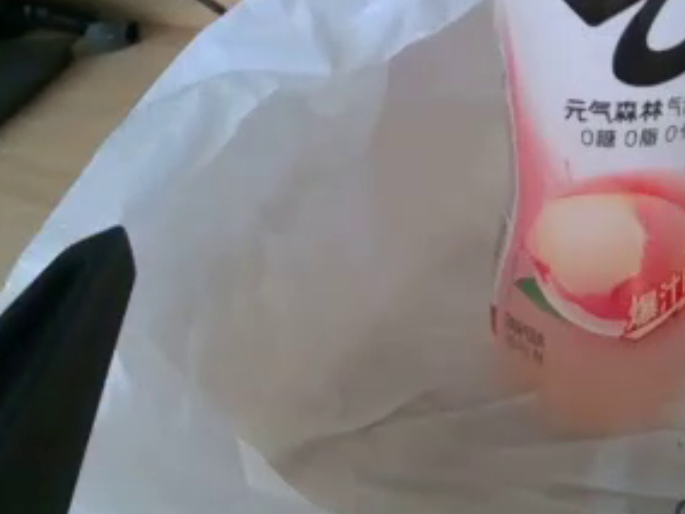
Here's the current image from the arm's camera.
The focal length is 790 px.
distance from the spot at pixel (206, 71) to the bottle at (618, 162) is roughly 11 centimeters
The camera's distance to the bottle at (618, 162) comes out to 20 centimeters.
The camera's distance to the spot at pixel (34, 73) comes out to 62 centimeters.
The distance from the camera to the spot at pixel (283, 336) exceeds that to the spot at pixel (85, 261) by 14 centimeters.
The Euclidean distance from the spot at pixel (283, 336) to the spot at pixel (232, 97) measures 8 centimeters.
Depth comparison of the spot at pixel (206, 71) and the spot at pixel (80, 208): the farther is the spot at pixel (206, 71).
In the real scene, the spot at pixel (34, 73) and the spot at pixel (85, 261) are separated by 56 centimeters, point to point.
